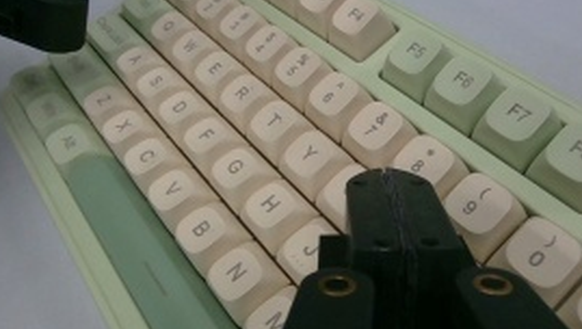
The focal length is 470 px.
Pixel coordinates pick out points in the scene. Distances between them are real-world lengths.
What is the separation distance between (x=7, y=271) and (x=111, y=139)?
0.07 meters

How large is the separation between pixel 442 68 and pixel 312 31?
0.06m

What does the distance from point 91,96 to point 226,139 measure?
0.07m

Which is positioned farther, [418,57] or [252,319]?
[418,57]

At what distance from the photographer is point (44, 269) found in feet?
0.61

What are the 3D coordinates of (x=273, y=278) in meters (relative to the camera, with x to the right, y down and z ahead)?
(-0.004, 0.030, 0.126)

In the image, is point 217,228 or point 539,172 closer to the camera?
point 539,172

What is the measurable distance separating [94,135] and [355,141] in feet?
0.33

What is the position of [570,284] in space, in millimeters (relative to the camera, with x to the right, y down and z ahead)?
(63, 27, 98)

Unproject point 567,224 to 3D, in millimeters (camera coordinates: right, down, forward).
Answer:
(69, 15, 110)

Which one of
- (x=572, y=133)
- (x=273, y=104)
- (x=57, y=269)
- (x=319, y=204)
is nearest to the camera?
(x=572, y=133)

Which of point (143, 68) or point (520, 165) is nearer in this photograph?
point (520, 165)

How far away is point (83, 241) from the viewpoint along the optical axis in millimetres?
158

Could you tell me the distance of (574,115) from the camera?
4.57 inches

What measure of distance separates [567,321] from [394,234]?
0.05 m

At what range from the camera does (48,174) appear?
0.18 meters

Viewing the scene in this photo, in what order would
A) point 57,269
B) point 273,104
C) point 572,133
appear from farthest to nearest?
point 57,269 → point 273,104 → point 572,133

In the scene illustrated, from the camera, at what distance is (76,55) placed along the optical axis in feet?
0.68

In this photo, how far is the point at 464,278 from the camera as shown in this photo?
0.07m

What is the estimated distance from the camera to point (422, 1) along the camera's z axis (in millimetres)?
213

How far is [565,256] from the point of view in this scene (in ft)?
0.33

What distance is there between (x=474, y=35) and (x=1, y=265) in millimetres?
210

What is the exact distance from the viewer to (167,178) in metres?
0.15
